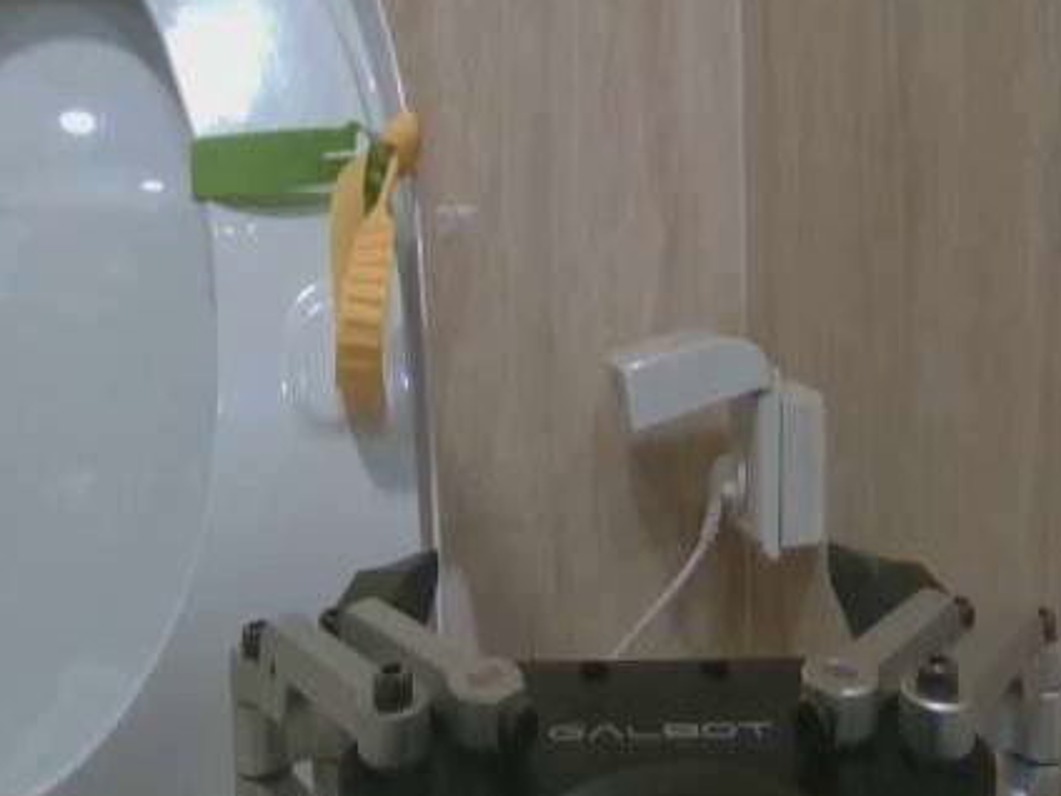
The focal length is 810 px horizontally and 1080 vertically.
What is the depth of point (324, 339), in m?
0.332
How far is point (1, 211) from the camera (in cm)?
38.5
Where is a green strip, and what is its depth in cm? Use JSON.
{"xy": [284, 163], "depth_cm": 34.2}
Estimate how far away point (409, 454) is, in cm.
32.8
